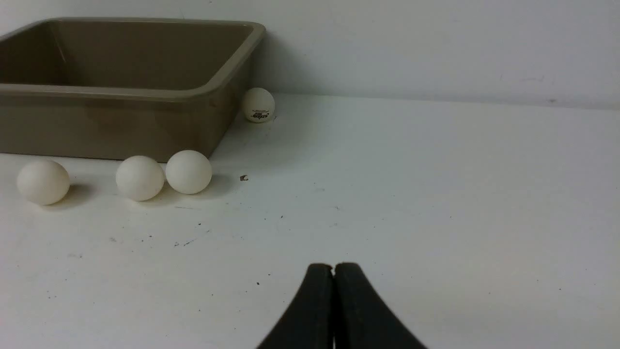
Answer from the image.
farther object (the point at (x=319, y=276) | the point at (x=605, y=225)): The point at (x=605, y=225).
farther object (the point at (x=123, y=220) | the point at (x=599, y=313)): The point at (x=123, y=220).
